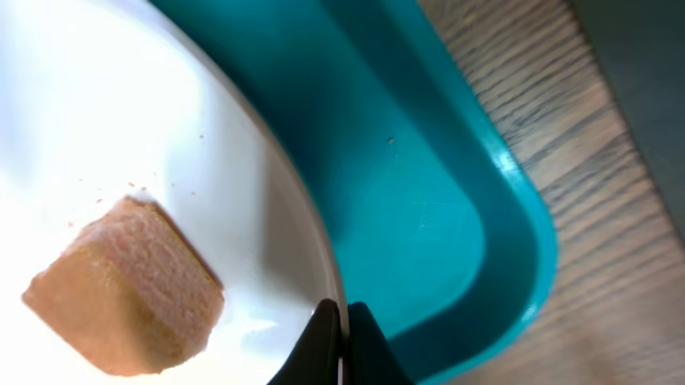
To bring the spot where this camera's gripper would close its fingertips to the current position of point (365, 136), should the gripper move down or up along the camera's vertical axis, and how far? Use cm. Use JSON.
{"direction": "up", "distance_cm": 4.9}

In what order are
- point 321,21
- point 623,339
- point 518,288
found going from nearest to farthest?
point 321,21, point 518,288, point 623,339

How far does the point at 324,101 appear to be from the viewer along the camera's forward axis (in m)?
0.092

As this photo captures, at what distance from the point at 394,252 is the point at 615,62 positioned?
78mm

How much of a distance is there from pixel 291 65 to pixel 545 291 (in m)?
0.095

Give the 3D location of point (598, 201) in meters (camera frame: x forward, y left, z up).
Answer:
(0.107, -0.079, -0.002)

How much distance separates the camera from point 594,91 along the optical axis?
9.1 centimetres

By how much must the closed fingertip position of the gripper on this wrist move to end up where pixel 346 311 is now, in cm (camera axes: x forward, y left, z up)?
(-0.8, -0.2, 0.4)

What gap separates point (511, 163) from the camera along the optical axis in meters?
0.080

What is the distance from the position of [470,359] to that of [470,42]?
0.098 meters

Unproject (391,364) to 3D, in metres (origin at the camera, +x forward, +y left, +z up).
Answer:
(0.061, -0.008, -0.030)

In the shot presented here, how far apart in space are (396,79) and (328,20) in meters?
0.022

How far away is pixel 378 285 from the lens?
12.1cm

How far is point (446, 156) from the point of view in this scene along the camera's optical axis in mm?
94

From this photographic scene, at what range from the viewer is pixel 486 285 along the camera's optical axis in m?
0.115

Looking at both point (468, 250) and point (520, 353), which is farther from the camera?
point (520, 353)

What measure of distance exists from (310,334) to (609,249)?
10.6cm

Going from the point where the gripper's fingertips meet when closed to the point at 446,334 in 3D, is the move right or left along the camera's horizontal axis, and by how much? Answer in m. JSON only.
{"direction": "right", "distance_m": 0.037}

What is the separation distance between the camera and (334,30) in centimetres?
8.4

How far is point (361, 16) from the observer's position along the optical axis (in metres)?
0.076

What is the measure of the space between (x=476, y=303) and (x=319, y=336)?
69mm

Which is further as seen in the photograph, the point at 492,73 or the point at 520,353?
the point at 520,353

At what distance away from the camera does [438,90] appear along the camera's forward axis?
0.246 feet

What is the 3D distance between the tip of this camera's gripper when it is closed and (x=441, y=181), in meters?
0.048

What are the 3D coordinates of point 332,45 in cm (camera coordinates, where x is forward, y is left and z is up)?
(8.5, 0.3, 3.6)

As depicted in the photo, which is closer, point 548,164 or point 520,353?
point 548,164

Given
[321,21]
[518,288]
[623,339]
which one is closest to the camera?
[321,21]
